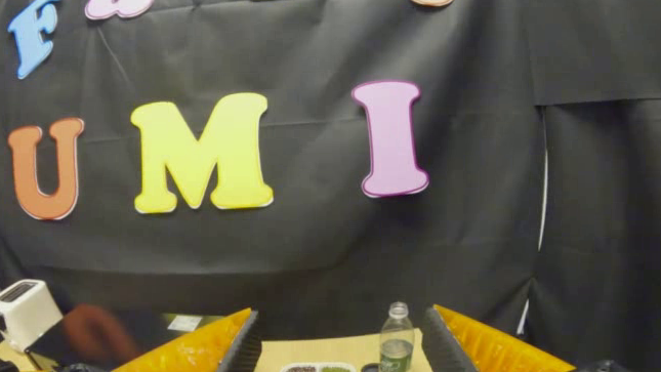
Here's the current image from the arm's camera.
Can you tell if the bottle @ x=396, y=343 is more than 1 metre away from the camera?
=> No
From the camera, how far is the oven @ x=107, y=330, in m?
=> It's about 0.407 metres away.
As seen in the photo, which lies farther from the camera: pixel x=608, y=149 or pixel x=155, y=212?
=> Pixel x=155, y=212 is the more distant one.
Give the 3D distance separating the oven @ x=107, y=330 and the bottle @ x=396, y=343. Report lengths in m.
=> Around 0.492 metres.
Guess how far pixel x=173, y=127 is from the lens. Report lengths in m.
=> It's roughly 0.694 metres from the lens.
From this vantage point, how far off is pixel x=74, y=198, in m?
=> Somewhere near 0.644 metres.
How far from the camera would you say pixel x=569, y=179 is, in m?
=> Approximately 0.647 metres.
